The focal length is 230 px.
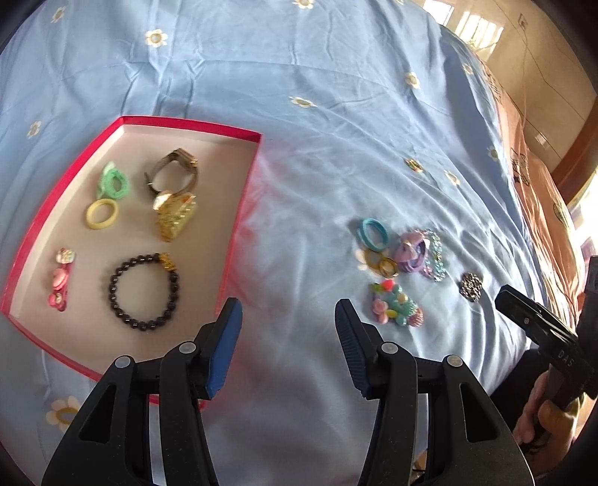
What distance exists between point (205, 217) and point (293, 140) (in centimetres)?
16.1

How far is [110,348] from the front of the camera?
121mm

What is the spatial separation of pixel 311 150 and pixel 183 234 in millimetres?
192

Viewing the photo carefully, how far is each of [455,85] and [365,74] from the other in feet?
1.132

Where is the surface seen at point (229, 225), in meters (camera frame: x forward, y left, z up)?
(0.204, 0.054, 0.018)

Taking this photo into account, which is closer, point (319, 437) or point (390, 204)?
point (319, 437)

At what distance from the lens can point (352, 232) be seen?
0.231m

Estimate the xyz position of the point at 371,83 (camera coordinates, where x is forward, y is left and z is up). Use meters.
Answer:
(0.400, -0.188, 0.366)

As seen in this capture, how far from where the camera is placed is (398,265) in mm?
217

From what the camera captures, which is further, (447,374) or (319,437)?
(319,437)

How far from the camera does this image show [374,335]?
0.084 metres

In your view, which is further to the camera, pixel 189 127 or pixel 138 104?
pixel 138 104

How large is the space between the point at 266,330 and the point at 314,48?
0.524m

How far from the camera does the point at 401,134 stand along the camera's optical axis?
1.308 ft

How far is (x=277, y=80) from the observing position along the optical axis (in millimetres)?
362

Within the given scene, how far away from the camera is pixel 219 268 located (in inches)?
7.08

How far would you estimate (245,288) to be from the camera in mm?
175

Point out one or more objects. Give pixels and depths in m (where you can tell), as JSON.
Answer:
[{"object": "black bead bracelet", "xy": [144, 292]}, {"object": "red box", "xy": [215, 202], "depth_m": 0.213}, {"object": "watch", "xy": [172, 172], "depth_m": 0.221}, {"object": "orange cover", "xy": [541, 209]}]
